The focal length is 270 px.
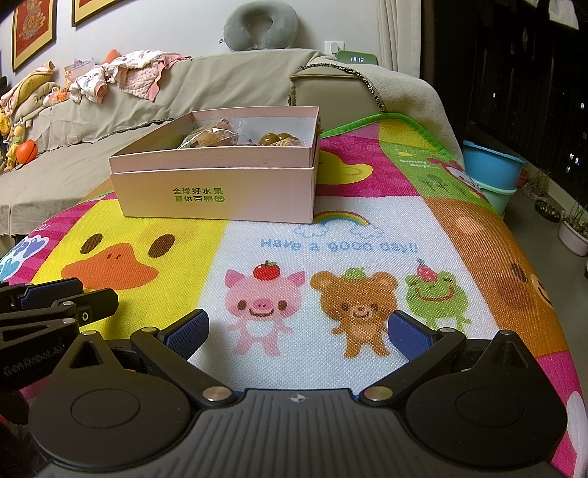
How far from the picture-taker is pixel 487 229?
225 millimetres

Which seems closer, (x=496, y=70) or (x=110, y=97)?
(x=110, y=97)

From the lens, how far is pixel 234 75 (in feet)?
2.915

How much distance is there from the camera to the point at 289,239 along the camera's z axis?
21.6 cm

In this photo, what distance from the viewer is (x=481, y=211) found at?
0.258 metres

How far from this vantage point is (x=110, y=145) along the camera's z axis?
2.527 ft

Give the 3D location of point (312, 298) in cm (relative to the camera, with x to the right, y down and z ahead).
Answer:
(0.9, 3.1, 17.0)

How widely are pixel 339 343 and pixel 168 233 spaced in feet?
0.572

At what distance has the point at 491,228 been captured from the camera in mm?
229

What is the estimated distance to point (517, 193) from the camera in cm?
154.8

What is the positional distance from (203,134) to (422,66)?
0.690 metres

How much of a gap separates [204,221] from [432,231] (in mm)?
205

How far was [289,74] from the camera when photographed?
871mm

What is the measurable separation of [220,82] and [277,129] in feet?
2.577

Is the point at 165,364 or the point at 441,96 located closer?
the point at 165,364

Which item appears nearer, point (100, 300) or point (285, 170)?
point (100, 300)

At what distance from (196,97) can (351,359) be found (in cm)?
113.4

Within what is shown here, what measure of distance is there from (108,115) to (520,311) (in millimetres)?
1521

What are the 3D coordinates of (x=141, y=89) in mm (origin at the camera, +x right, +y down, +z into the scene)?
(-680, -689, 898)

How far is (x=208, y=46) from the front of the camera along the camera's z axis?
938 millimetres

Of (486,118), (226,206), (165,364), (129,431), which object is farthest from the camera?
(486,118)

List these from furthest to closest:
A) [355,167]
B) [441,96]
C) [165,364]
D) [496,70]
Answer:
1. [496,70]
2. [441,96]
3. [355,167]
4. [165,364]

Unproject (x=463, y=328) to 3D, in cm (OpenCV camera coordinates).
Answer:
(10.2, 4.9, 14.3)
